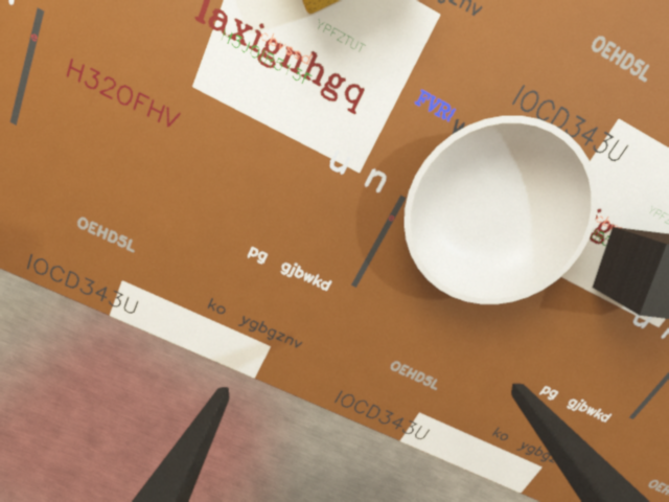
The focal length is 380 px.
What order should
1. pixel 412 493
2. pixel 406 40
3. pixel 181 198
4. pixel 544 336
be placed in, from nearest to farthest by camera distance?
pixel 406 40, pixel 181 198, pixel 544 336, pixel 412 493

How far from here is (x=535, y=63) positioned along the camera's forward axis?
0.641 feet

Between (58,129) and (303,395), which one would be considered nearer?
(58,129)

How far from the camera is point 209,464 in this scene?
1.203m

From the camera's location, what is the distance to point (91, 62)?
19.9 cm

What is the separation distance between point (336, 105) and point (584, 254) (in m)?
0.169

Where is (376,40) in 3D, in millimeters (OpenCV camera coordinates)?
(22, -108, 194)

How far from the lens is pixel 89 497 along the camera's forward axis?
1249 mm

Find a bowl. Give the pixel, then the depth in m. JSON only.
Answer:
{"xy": [501, 209], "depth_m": 0.213}

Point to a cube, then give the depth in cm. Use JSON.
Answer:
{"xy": [636, 271], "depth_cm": 19.8}

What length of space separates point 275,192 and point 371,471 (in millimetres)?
1234

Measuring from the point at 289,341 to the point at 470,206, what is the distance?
13.8cm

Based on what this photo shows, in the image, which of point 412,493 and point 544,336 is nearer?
point 544,336

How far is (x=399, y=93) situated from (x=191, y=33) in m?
0.111

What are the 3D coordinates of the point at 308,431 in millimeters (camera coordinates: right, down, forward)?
(-78, 552, 1161)

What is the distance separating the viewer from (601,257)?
8.83 inches

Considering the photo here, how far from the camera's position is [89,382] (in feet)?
3.686

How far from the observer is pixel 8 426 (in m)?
1.173

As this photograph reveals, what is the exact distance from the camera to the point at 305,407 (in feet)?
3.728
